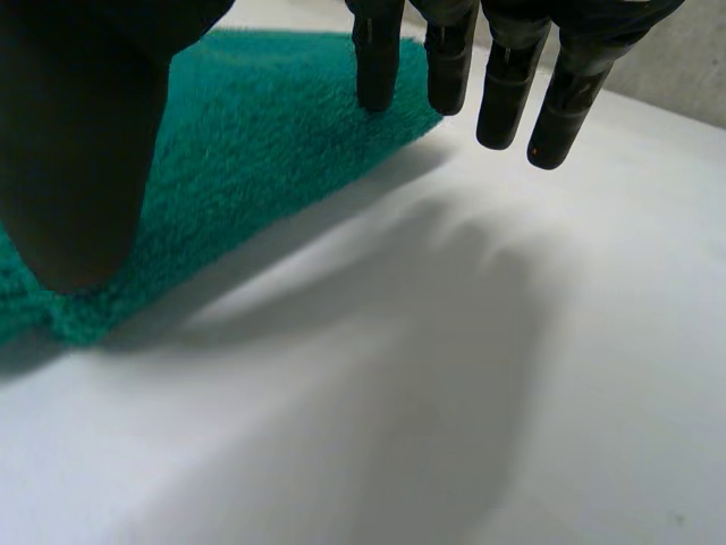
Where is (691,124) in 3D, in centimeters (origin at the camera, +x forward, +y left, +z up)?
(47.2, -35.5, 15.4)

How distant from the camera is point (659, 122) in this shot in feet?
1.505

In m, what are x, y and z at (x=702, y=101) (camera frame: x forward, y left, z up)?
(0.481, -0.374, 0.182)

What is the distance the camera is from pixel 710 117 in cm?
48.1

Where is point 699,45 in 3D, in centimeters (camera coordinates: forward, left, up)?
(46.8, -35.9, 23.5)

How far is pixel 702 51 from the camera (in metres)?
0.467

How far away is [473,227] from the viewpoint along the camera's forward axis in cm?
24.9

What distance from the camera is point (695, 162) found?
1.254ft

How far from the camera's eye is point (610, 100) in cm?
49.0

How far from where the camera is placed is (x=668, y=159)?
1.242ft

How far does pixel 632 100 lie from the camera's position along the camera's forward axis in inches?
19.89

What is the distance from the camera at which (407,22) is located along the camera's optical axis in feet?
2.241
